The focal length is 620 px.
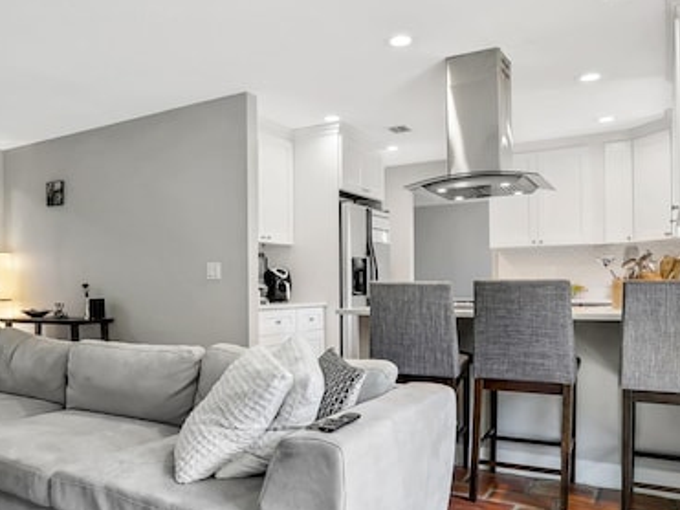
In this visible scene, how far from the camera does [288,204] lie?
217 inches

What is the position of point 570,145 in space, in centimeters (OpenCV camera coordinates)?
(211, -100, 625)

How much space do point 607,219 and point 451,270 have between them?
221 cm

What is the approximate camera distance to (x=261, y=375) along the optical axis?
6.29 feet

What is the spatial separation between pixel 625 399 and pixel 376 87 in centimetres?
265

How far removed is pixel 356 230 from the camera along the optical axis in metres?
5.59

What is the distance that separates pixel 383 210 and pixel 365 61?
105 inches

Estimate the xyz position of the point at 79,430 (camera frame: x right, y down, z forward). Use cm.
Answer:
(-111, 75, 249)

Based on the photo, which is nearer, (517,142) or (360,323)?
(360,323)

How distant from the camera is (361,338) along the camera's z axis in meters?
4.00

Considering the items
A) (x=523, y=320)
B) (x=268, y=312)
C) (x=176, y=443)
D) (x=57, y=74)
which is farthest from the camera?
(x=268, y=312)

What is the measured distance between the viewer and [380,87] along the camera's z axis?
4515 mm

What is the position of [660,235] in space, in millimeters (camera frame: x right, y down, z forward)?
(2706, -146, 5798)

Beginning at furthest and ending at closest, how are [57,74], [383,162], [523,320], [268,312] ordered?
[383,162]
[268,312]
[57,74]
[523,320]

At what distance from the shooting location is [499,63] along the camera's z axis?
3936 mm

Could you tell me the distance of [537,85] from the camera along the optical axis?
15.4 ft

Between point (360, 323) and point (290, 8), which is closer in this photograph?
point (290, 8)

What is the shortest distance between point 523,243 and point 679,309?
369 cm

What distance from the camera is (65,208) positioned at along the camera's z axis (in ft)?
17.8

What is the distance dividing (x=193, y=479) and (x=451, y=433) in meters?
1.04

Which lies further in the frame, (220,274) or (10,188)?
(10,188)

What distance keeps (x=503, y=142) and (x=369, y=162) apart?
226 centimetres

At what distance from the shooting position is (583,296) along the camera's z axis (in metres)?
6.32
